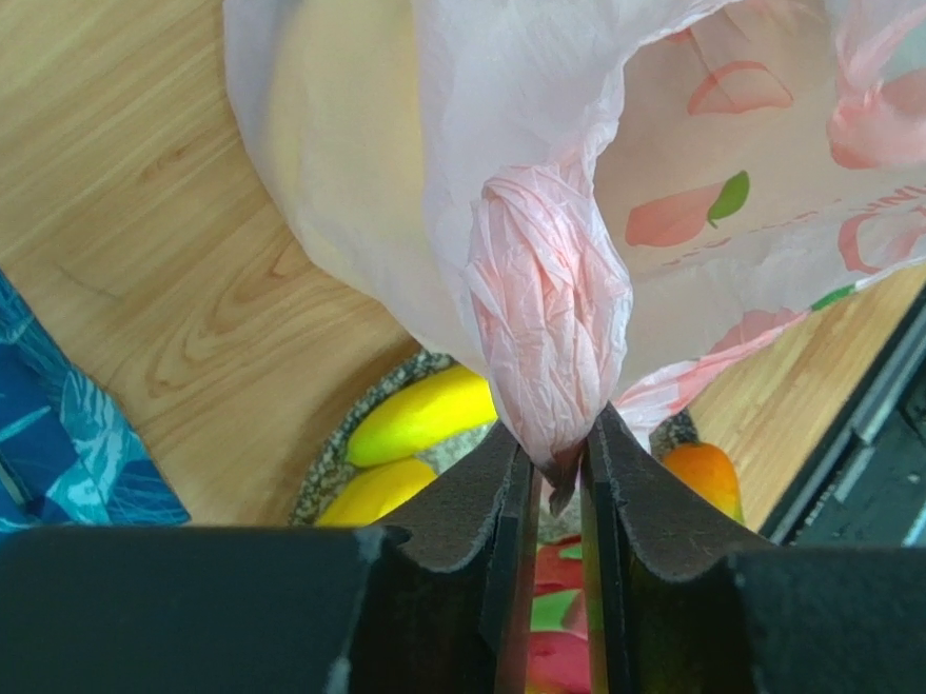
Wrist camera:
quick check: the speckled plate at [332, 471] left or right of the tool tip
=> Left
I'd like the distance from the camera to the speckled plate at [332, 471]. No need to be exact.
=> 0.34 m
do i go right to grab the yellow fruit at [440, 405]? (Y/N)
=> N
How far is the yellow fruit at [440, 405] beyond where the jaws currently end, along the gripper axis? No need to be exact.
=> 0.10 m
